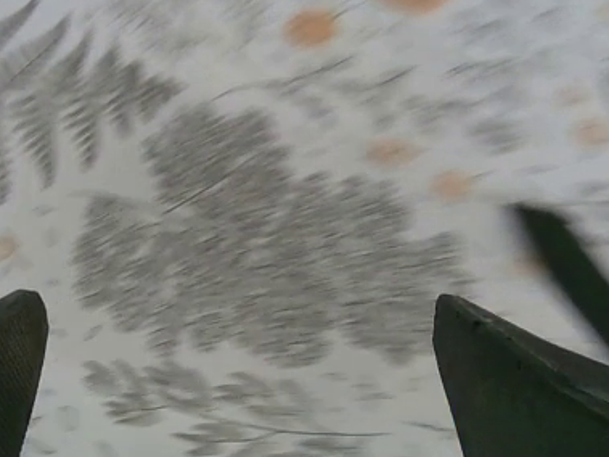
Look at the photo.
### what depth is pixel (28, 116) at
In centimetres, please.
around 25.5 centimetres

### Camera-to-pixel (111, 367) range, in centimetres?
around 22.7 centimetres

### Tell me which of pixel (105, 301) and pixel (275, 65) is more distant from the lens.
pixel (275, 65)

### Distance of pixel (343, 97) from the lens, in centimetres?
around 27.6 centimetres

